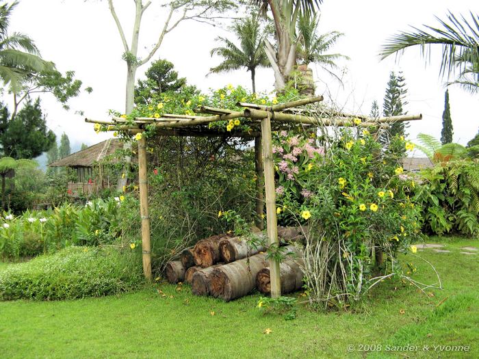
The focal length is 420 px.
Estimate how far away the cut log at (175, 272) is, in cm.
564.5
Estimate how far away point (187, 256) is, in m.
5.660
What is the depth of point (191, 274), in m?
5.559
